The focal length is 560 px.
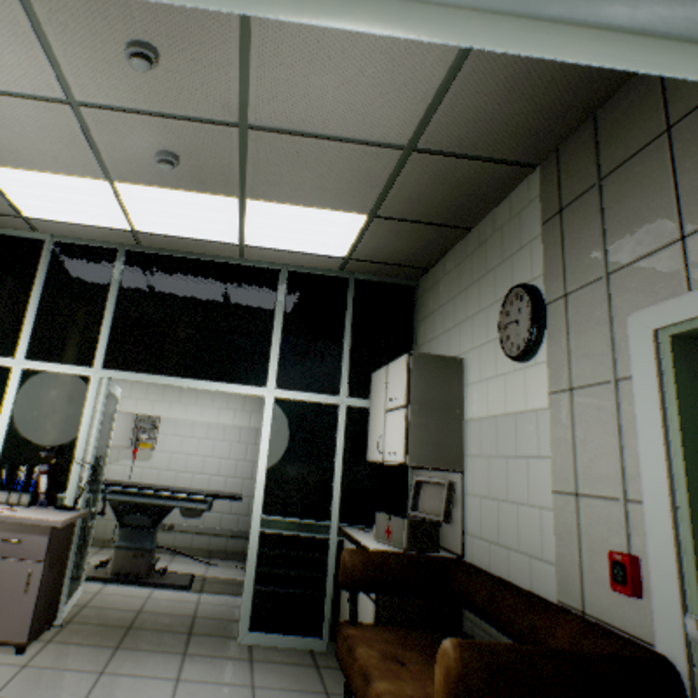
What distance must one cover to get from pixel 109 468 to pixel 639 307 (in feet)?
25.1

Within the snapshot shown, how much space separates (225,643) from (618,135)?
180 inches

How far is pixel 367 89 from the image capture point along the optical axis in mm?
2740

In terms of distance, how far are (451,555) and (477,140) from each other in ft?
8.96

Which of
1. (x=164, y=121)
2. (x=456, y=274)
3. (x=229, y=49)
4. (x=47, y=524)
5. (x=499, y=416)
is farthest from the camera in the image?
(x=456, y=274)

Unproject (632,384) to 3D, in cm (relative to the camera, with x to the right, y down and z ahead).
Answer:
(114, 12, 248)

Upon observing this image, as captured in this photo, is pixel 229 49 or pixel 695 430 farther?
pixel 229 49

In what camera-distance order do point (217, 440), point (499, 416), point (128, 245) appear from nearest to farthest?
point (499, 416) → point (128, 245) → point (217, 440)

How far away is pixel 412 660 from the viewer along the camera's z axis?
322 cm

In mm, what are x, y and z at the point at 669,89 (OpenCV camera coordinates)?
(1323, -1093, 2367)

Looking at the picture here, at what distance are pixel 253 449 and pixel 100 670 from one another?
190 inches

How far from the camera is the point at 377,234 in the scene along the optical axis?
15.1 feet

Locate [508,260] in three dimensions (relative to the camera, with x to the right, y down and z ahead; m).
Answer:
(1.02, -0.60, 3.74)

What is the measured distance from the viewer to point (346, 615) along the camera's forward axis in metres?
4.73

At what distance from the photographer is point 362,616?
13.8 feet

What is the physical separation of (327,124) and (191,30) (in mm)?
952

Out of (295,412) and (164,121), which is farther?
(295,412)

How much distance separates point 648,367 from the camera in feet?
7.87

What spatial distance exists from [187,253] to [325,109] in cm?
283

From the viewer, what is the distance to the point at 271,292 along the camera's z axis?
5.43 m

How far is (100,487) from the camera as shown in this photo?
18.6 ft

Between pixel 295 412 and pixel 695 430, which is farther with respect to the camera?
pixel 295 412

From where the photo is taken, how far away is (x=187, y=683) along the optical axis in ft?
12.8
